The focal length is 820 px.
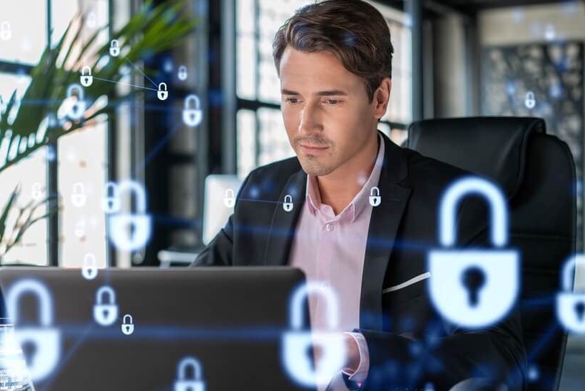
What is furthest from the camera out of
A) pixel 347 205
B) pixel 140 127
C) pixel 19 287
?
pixel 140 127

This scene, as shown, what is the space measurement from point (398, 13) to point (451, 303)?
25.3ft

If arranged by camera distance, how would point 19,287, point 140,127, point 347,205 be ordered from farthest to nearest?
point 140,127 → point 347,205 → point 19,287

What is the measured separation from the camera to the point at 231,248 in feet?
5.14

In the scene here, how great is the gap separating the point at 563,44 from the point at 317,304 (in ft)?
27.1

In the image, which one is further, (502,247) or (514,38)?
(514,38)

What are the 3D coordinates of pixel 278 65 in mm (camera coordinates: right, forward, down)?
(-25, 1435, -227)

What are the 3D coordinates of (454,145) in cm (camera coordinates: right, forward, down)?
(33, 170, -10)

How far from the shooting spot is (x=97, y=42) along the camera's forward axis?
4663 mm

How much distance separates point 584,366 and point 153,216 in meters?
2.79

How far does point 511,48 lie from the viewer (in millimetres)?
9406

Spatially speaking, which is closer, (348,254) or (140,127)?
(348,254)

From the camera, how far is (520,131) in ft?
5.32

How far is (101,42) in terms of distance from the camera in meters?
4.67

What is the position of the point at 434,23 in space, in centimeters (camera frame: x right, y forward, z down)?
(171, 996, -207)

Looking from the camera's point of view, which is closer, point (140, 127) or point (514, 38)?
point (140, 127)

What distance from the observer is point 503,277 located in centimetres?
145

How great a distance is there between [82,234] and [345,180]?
3323mm

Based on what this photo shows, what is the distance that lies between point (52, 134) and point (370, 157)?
84 cm

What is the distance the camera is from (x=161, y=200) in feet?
17.8

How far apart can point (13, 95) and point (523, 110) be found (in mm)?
8276

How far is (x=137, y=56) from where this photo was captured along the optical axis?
2054 mm

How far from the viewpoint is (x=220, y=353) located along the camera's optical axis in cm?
88
